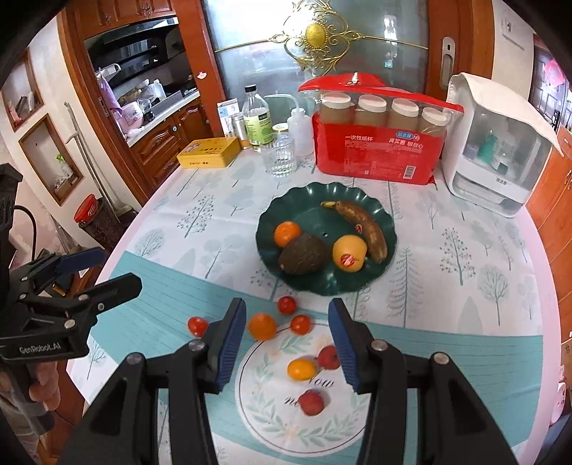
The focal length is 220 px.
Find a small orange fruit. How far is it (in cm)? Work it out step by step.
Location: (262, 326)
Opposite edges: (249, 333), (275, 320)
Apparent size = sqrt((275 - 249)^2 + (333 - 320)^2) = 29 px
Actual size ≈ 4.0 cm
Depth = focal length * actual size / apparent size = 220 * 4.0 / 29 = 30.3 cm
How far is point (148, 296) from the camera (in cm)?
36.0
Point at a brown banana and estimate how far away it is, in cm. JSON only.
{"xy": [365, 225], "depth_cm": 34.7}
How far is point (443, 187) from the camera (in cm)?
42.9
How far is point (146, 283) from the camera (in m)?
0.379
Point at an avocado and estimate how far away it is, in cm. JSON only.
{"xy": [302, 255], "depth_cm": 30.5}
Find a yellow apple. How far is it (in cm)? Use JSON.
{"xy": [349, 254], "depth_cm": 30.5}
